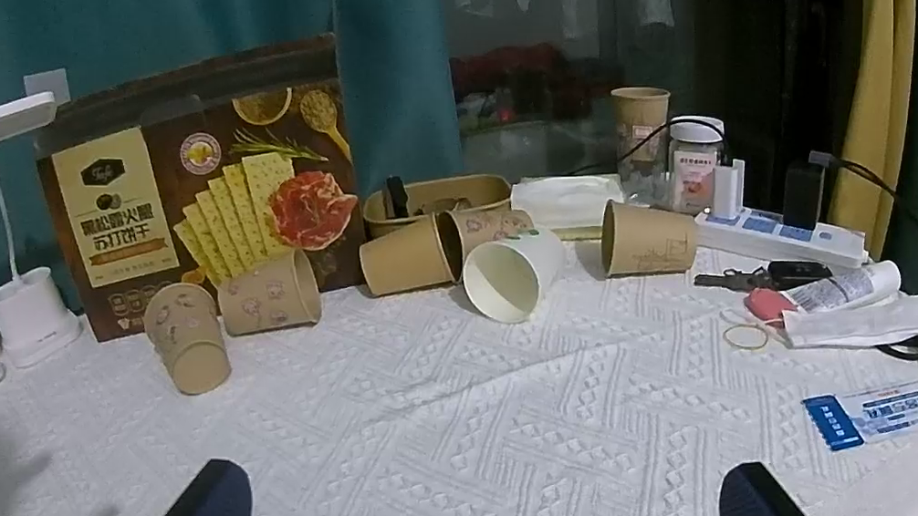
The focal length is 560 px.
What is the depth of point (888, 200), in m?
0.842
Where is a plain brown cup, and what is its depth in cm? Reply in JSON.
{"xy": [406, 256], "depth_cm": 53.4}
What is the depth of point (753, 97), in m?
1.064
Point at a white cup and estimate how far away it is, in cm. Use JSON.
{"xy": [511, 274], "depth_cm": 48.6}
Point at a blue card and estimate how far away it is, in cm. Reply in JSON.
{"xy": [876, 416], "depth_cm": 32.8}
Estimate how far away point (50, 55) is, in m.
0.463
